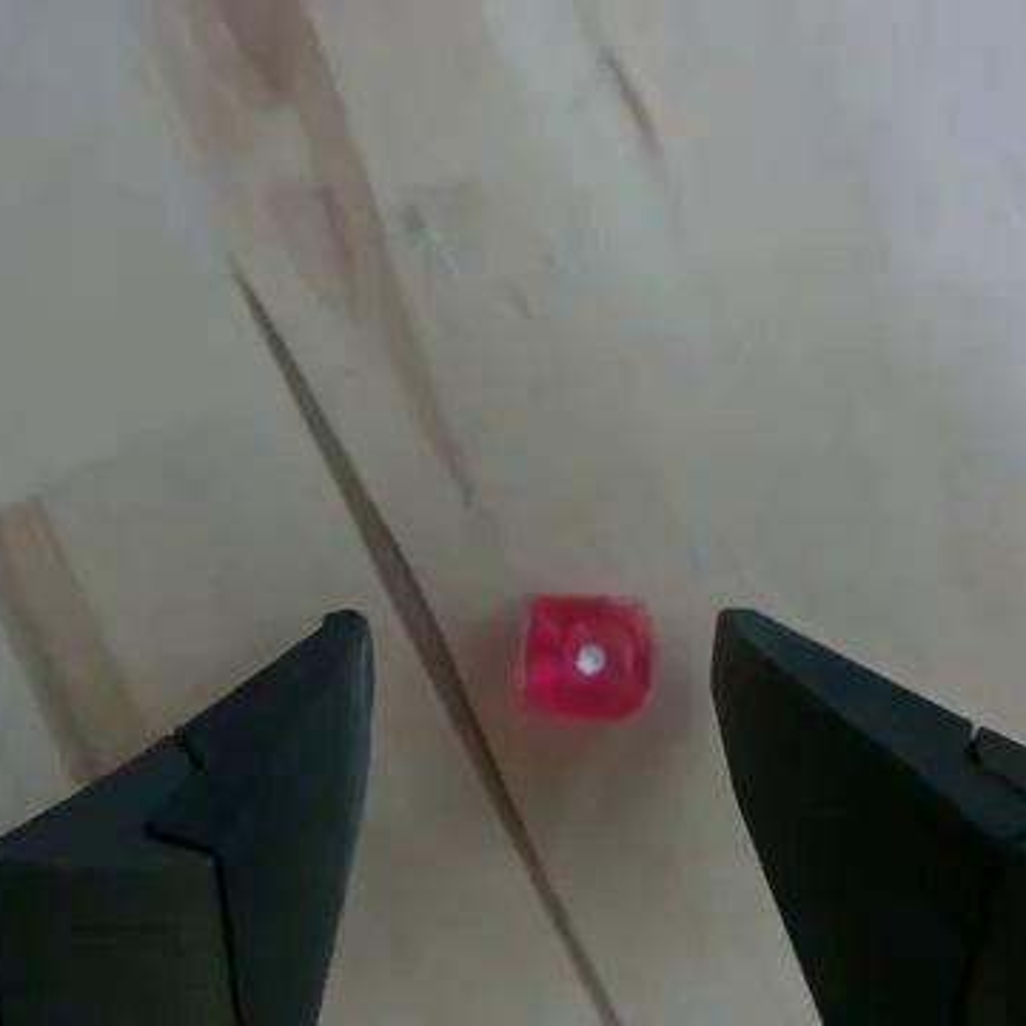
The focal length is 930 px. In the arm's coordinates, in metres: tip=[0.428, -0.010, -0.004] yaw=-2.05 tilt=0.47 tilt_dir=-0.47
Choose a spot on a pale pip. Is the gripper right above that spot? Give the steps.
Pale pip: at (585, 662)
Spot straight below the gripper: (568, 665)
Gap right in the image ≈ 0.002 m
Gap up in the image ≈ 0.001 m
Image right, in the arm's axes = (cos(yaw), sin(yaw)) = (cos(-2.05), sin(-2.05)) = (-0.461, -0.887)
Image up, in the arm's axes = (-sin(yaw), cos(yaw)) = (0.887, -0.461)
Move = gap right * image right + gap up * image up = 0.002 * (-0.461, -0.887) + 0.001 * (0.887, -0.461) = (0.000, -0.002) m
Target = tip + move = (0.428, -0.010) + (0.000, -0.002) = (0.428, -0.012) m
Length of the move = sqrt(0.000^2 + (-0.002)^2) = 0.002 m
Lined up (within 0.02 m)? 0.002 < 0.02, so yes
